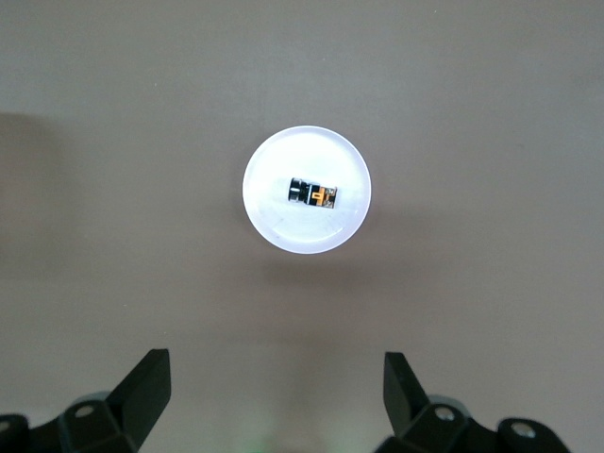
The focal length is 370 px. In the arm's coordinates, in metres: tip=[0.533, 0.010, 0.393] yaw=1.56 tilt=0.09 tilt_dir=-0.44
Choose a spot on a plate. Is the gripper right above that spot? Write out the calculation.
Plate: pixel (308, 231)
Going straight down, the gripper lands at: (304, 217)
Offset right in the image ≈ 0.005 m
Offset up in the image ≈ -0.021 m
Image right, in the arm's axes = (cos(yaw), sin(yaw)) = (cos(1.56), sin(1.56)) = (0.011, 1.000)
Image up, in the arm's axes = (-sin(yaw), cos(yaw)) = (-1.000, 0.011)
Move = offset right × image right + offset up × image up = 0.005 × (0.011, 1.000) + (-0.021) × (-1.000, 0.011) = (0.021, 0.005) m
New position = tip + move = (0.533, 0.010) + (0.021, 0.005) = (0.554, 0.015) m
Distance to move = √(0.021² + 0.005²) = 0.022 m
Lined up (within 0.02 m)? 0.022 ≥ 0.02, so no
